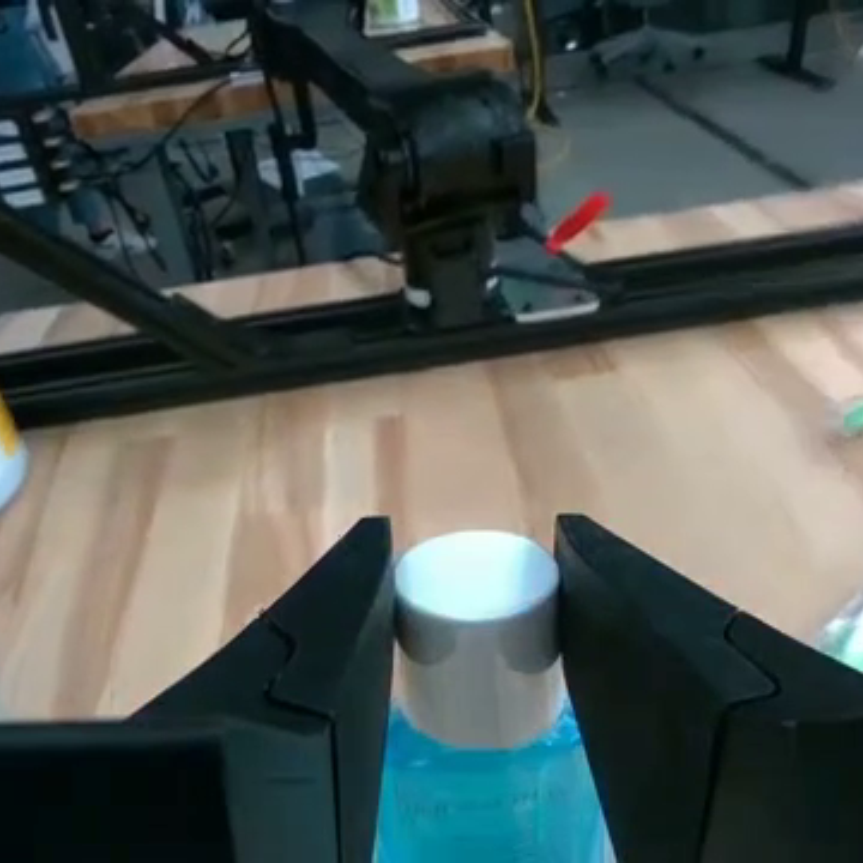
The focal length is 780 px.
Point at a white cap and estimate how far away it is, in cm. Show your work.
Pixel: (478, 578)
Edge pixels: (475, 533), (483, 746)
Size in pixels = sqrt((483 - 475)**2 + (746 - 533)**2) = 213 px
Physical size ~ 2.8 cm
Depth = focal length * physical size / size in pixels = 780 * 2.8 / 213 = 10.3 cm
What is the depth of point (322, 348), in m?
0.47
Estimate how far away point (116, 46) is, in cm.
163.5
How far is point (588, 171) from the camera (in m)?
3.07
